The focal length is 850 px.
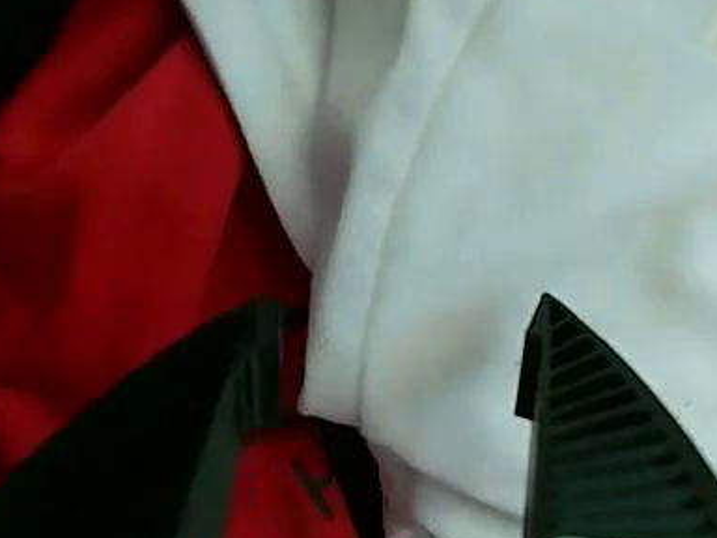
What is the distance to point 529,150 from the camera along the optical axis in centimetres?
14.7

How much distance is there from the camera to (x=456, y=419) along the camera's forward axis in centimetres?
15.1

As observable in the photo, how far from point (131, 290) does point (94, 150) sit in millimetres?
26

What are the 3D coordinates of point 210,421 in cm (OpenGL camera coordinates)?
(-1.9, -1.9, -10.8)

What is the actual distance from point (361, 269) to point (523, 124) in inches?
1.50

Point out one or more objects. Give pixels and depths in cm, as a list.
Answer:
- crumpled white shirt (555, 127): 14.7 cm
- red shirt (53, 277): 15.5 cm

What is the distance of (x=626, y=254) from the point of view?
0.155m

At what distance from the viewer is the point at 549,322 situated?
0.128 meters

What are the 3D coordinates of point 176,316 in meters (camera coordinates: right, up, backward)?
(-0.034, -0.009, -0.157)

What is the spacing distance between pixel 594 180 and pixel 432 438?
2.10 inches

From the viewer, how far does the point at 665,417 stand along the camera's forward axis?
0.353ft

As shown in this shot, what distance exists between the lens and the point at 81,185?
148 millimetres

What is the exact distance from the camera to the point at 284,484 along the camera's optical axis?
0.167 meters

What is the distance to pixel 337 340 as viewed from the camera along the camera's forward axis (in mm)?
144

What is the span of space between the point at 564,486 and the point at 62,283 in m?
0.098
